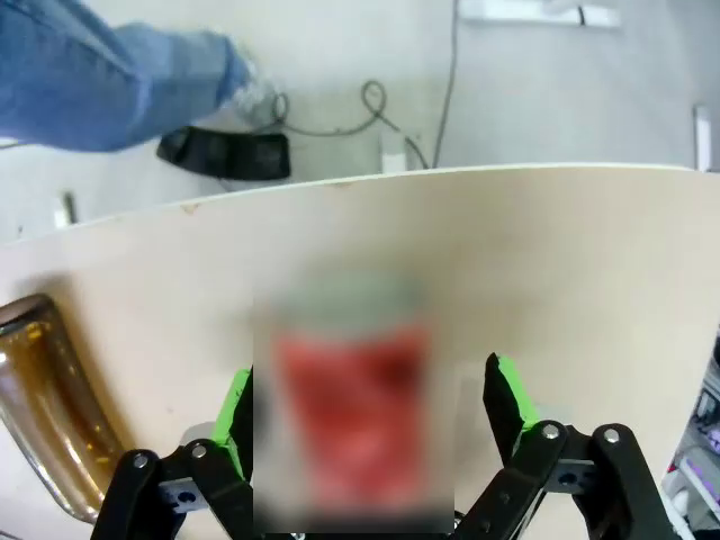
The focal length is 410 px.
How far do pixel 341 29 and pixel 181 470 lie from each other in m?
0.96

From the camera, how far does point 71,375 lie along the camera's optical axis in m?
0.14

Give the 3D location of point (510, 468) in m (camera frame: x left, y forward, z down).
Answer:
(-0.032, 0.080, 0.042)

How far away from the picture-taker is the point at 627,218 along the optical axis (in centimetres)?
12.7

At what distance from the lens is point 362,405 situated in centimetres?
10.9

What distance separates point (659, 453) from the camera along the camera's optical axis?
0.17 m

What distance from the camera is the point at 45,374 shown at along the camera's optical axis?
0.13m

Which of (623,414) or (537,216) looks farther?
(623,414)

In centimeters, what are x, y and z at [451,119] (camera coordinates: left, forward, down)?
(-20.2, 89.2, -37.0)

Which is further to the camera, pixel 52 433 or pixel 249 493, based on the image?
pixel 52 433

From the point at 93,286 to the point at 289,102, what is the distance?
851 mm

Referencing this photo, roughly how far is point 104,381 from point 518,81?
3.275 ft

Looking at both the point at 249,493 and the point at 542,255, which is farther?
the point at 542,255

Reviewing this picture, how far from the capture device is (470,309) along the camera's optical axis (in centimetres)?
13.8

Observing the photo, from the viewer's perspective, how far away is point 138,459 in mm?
85

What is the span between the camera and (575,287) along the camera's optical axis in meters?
0.14

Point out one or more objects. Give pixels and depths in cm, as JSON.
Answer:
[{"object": "blurred red can", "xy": [354, 417], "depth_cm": 10.9}]

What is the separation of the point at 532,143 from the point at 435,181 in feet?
3.02
